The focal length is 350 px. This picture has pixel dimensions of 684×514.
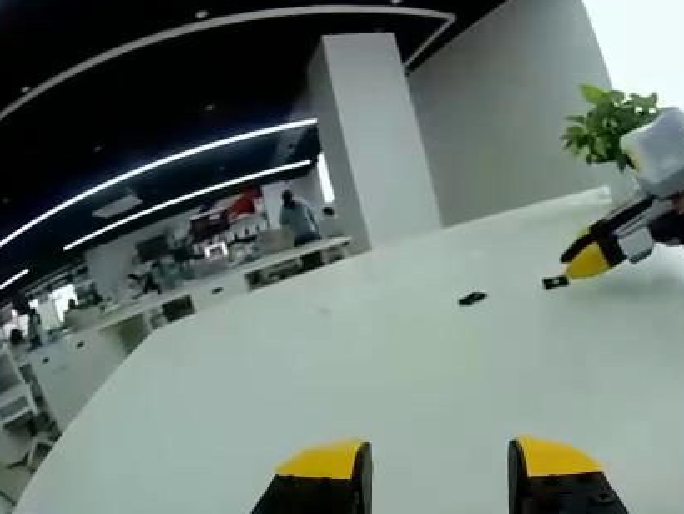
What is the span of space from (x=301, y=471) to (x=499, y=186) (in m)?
3.44

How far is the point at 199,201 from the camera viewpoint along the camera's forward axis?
5416 millimetres

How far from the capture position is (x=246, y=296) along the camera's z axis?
0.98 meters

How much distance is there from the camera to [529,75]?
236.5 cm

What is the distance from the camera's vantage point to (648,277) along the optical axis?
25.4 cm

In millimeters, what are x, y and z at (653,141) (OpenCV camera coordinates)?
(274, -116, 215)

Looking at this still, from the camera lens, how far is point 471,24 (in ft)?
9.23

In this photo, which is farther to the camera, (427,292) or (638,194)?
(427,292)

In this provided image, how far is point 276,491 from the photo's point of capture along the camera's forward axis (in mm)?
76

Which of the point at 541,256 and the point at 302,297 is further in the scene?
the point at 302,297

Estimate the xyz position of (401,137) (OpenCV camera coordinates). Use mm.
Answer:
(622, -1355, 3799)

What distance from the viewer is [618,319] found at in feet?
0.69

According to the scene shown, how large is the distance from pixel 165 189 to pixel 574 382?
606.2 centimetres

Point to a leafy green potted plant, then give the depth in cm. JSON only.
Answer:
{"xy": [606, 124], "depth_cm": 72.9}

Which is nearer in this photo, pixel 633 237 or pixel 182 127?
pixel 633 237

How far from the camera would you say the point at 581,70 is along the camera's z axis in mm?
1887

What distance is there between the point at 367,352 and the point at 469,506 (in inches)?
8.32

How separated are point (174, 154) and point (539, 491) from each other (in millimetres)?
5389
